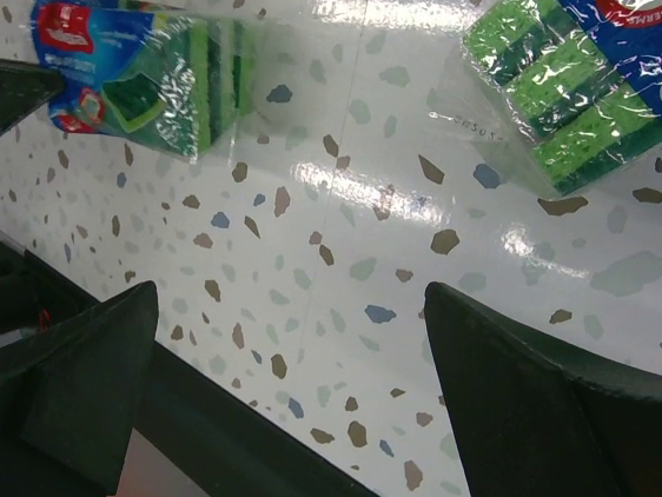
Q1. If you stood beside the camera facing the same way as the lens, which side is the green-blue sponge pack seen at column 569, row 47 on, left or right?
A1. Right

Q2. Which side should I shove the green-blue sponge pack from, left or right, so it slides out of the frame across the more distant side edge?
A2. Right

